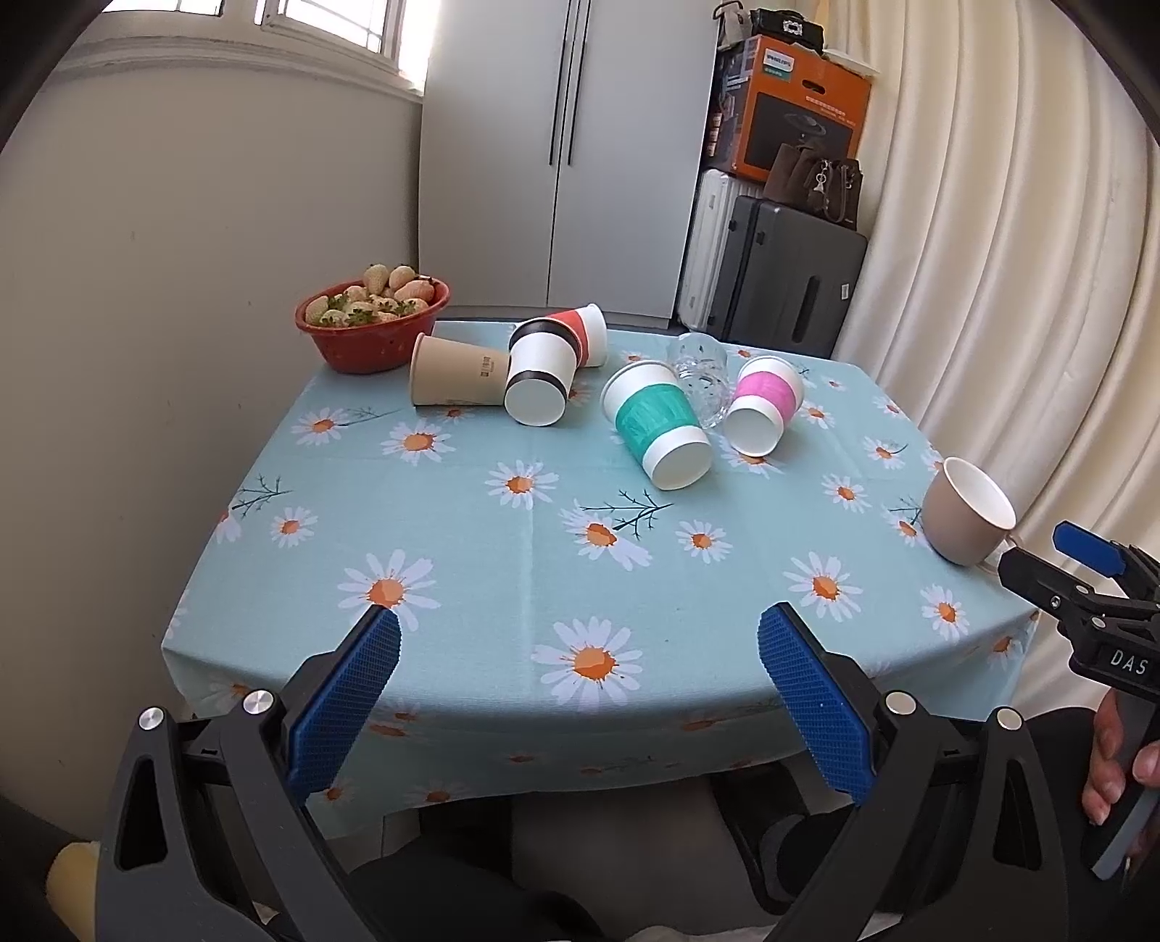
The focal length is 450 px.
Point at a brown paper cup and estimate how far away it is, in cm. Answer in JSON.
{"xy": [449, 371], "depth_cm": 38.2}
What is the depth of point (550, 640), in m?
0.251
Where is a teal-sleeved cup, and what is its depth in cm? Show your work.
Position in the image: (642, 400)
Endpoints: (622, 368), (696, 480)
Size in the image = √((696 − 622)² + (480 − 368)²) = 134 px
Real size ≈ 11.3 cm
Distance from the camera = focal length × real size ÷ size in the image = 450 × 11.3 ÷ 134 = 37.9 cm
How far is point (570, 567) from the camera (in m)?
0.295
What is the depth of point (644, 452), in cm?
34.6
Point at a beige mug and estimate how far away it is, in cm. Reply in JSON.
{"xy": [960, 498], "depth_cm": 29.2}
